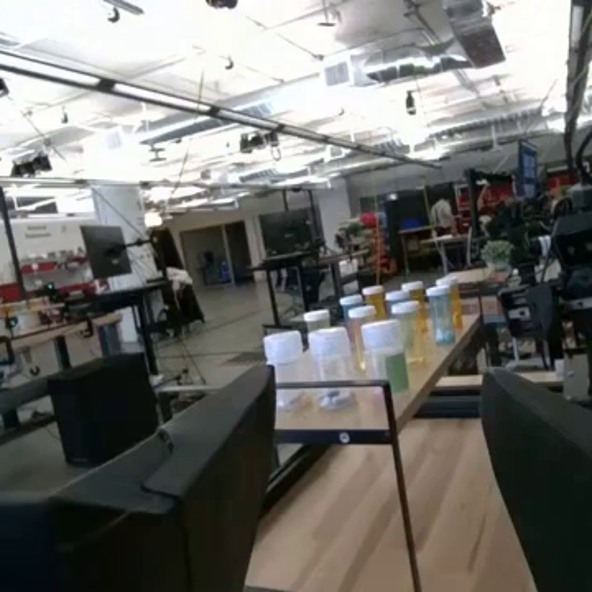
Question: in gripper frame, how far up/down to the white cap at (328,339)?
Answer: down by 0.118 m

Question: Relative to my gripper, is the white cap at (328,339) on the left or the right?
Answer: left

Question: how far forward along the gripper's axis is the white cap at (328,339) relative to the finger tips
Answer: 0.291 m

